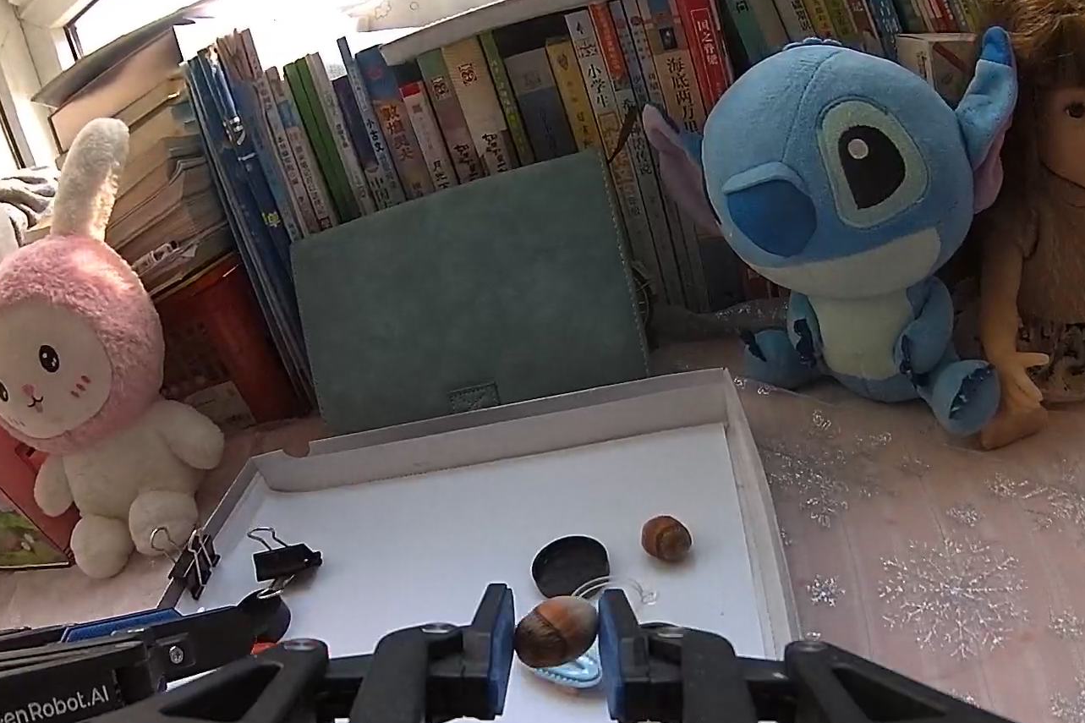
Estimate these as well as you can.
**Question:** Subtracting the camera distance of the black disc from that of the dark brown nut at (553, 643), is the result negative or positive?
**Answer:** negative

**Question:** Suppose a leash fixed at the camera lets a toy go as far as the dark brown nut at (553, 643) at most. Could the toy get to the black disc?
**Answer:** no

